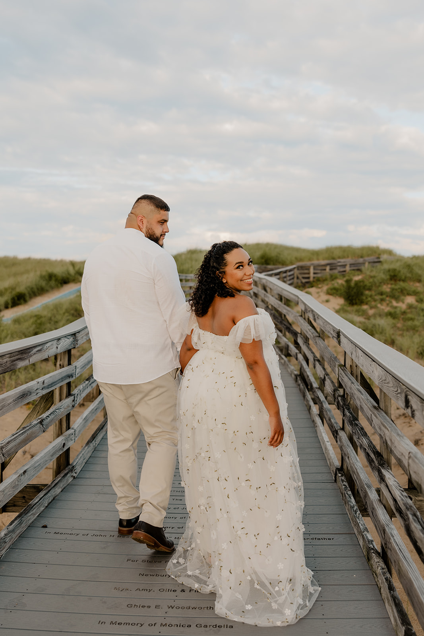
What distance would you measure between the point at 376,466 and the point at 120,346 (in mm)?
1583

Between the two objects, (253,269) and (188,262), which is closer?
(253,269)

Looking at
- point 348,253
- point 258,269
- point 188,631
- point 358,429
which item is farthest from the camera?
point 348,253

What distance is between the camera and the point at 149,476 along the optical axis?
295 cm

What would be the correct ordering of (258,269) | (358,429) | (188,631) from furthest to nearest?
(258,269) → (358,429) → (188,631)

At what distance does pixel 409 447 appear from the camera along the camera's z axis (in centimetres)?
207

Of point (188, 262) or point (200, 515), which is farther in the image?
point (188, 262)

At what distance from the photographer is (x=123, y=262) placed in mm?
2867

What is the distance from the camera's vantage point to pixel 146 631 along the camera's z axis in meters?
2.30

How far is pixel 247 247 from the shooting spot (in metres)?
37.6

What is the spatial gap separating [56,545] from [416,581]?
2183 mm

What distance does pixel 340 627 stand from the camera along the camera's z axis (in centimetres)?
232

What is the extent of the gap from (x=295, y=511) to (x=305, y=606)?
0.45 m

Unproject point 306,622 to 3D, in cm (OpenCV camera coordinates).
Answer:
(46, 147, 236)

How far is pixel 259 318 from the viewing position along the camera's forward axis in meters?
2.44

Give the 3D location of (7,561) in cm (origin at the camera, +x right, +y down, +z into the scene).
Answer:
(-123, 146, 292)

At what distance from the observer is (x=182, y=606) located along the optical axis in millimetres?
2484

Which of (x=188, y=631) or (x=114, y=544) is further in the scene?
(x=114, y=544)

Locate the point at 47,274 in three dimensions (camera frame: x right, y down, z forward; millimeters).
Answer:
(-7720, -2047, 22906)

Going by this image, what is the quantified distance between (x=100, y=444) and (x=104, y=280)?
2.66 meters

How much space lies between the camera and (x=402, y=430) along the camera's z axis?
9.25 metres

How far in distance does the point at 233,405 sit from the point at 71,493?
6.70ft

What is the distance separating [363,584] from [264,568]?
62 centimetres
